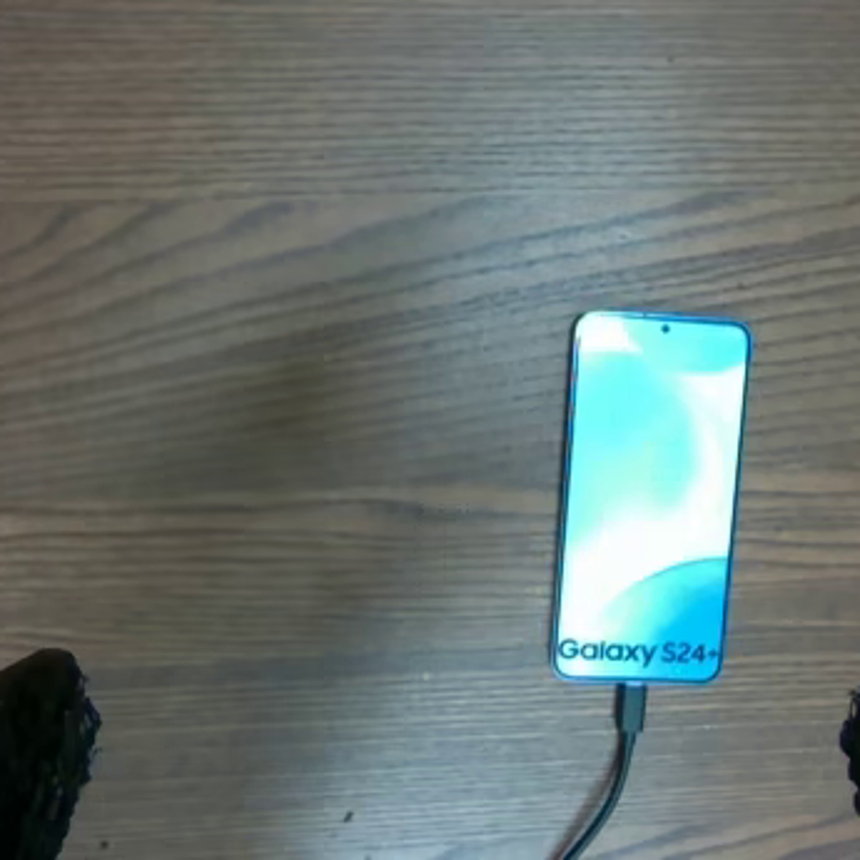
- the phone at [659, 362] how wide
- It measures about 7.4 cm.
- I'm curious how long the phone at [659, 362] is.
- 15.8 cm or so.
